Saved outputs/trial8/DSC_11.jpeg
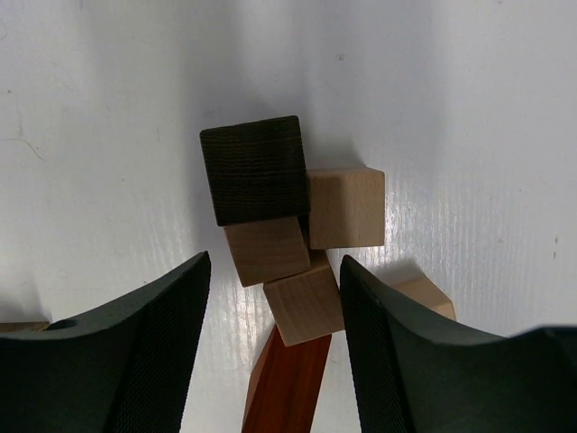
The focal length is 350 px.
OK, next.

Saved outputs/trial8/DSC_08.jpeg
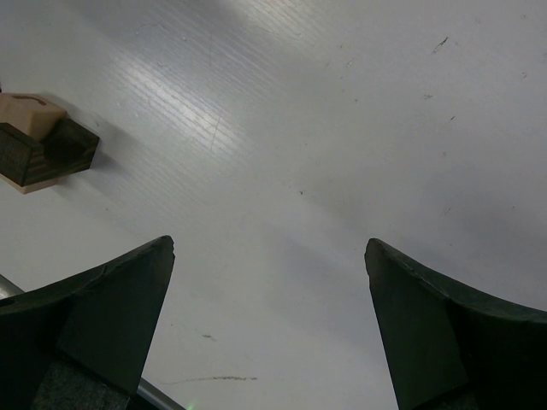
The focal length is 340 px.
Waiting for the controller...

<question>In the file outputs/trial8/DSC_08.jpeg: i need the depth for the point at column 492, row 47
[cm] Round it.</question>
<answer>19</answer>
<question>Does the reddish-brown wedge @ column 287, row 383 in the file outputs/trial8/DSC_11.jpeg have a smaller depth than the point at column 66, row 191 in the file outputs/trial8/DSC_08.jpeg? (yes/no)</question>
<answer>Yes.</answer>
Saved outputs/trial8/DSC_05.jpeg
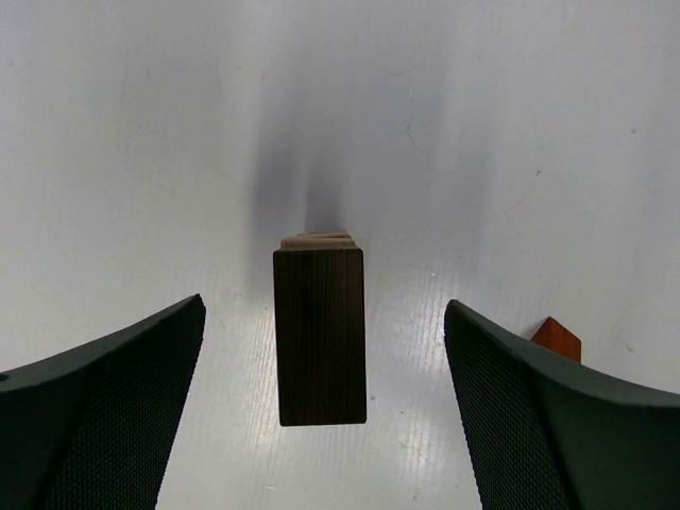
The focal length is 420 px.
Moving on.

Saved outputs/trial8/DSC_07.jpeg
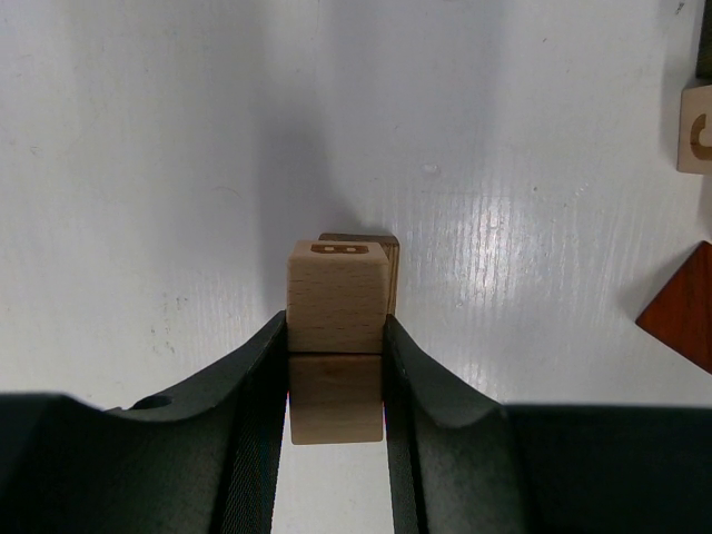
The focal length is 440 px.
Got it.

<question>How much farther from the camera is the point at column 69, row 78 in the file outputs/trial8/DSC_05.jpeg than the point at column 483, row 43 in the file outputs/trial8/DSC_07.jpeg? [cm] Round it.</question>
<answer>11</answer>
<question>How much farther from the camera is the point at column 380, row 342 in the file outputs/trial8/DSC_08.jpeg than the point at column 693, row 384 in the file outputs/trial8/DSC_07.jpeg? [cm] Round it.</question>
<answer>7</answer>
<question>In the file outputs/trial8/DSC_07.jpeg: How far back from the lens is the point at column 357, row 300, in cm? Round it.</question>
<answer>13</answer>
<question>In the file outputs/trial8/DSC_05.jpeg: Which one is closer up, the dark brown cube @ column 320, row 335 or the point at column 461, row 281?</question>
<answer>dark brown cube @ column 320, row 335</answer>
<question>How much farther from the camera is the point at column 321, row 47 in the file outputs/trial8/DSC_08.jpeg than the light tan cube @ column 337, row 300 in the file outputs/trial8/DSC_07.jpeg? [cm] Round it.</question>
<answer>7</answer>
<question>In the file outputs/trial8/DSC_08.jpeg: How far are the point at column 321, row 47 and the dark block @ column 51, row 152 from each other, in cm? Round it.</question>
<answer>20</answer>
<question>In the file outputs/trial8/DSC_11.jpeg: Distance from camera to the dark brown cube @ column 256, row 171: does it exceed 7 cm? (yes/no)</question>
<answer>Yes.</answer>
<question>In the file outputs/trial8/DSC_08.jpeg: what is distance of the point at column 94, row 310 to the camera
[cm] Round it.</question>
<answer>9</answer>
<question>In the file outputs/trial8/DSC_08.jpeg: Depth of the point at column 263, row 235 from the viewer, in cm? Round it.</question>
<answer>25</answer>
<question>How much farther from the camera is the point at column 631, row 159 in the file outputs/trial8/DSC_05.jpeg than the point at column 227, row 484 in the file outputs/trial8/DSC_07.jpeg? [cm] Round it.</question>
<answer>20</answer>
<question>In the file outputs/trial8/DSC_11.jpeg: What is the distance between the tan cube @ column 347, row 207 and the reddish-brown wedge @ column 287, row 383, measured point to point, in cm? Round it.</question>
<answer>9</answer>
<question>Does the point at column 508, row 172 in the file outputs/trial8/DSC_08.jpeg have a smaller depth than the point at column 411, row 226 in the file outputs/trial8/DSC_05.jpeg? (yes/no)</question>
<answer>Yes.</answer>
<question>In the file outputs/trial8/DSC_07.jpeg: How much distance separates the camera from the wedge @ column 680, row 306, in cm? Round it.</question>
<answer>17</answer>
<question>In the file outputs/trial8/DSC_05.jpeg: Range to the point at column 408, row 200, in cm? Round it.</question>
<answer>27</answer>
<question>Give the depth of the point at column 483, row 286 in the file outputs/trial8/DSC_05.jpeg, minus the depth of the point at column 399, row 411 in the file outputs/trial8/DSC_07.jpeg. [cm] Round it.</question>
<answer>19</answer>
